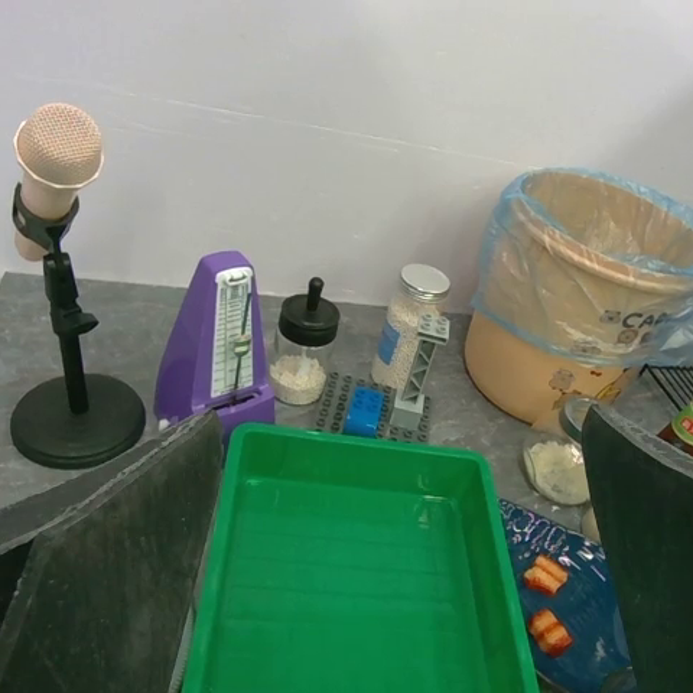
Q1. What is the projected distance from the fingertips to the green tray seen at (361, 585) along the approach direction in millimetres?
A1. 107

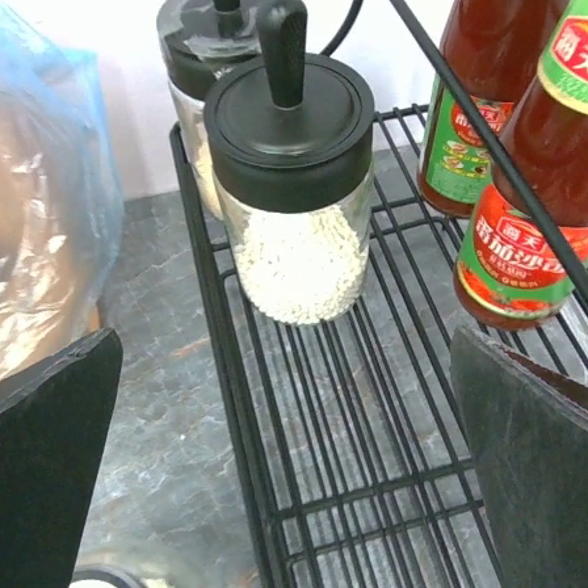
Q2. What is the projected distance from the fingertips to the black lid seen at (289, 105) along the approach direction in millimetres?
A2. 89

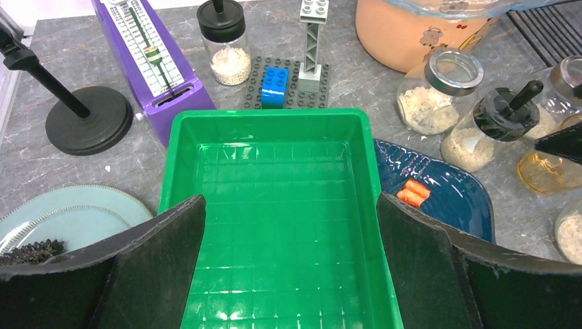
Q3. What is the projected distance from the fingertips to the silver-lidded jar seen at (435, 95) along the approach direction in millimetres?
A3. 226

